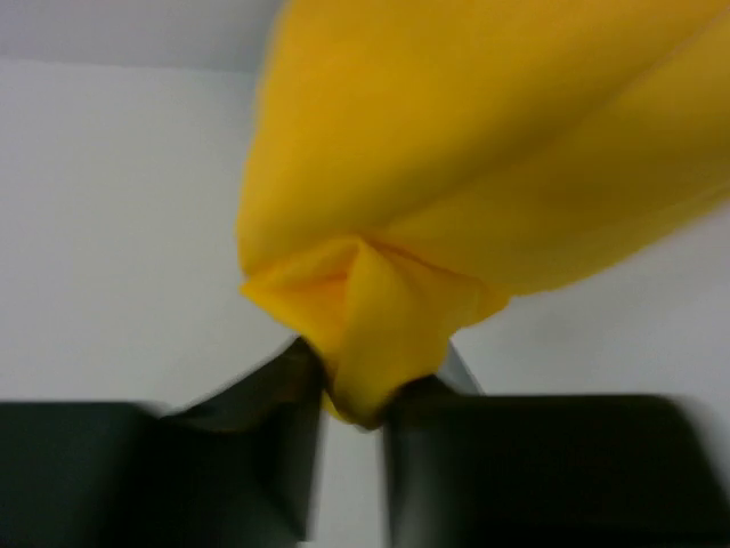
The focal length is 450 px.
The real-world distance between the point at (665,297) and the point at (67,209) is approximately 53 centimeters.
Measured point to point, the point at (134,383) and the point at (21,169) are 24 centimeters apart.
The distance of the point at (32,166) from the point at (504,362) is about 51 centimeters.
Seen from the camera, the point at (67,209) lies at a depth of 44 centimeters.
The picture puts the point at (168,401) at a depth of 40 centimeters.
